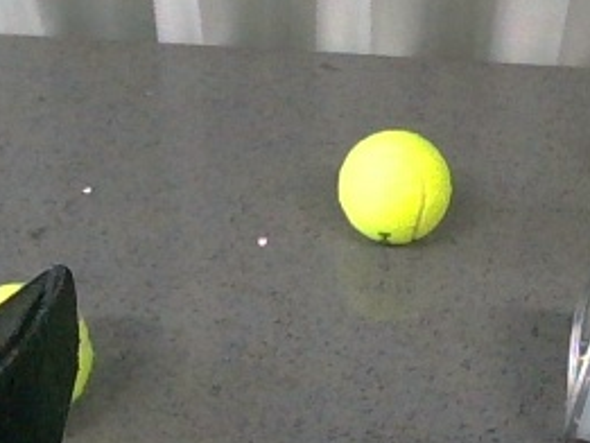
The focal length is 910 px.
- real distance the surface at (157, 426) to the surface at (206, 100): 30.8 cm
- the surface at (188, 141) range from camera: 63.9 cm
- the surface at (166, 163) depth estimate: 61.4 cm
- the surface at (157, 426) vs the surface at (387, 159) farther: the surface at (387, 159)
